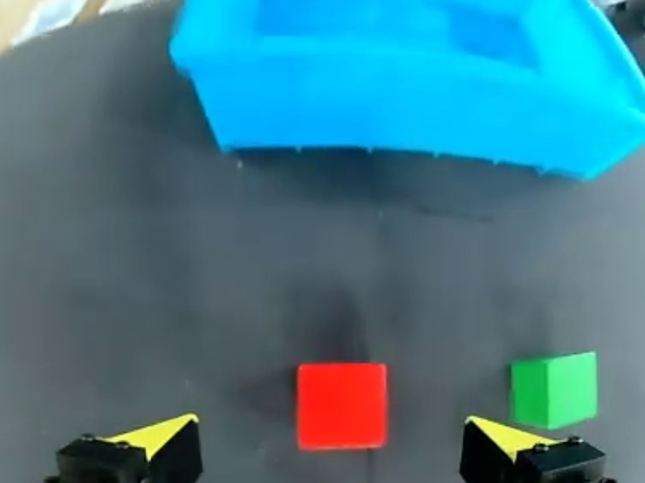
<question>How wide do my fingers need to spread to hold the red cube at (342, 406) (millimetres)? Answer in JSON.</question>
<answer>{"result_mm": 31}</answer>
<question>What's the spatial distance between the blue plastic box at (410, 60) and the red cube at (342, 406) (millimetres)? Answer in JSON.</question>
<answer>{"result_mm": 121}</answer>
<question>How far is the green cube at (554, 389) from me, looking through this camera (millimetres)? Answer in JSON.</question>
<answer>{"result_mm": 122}</answer>
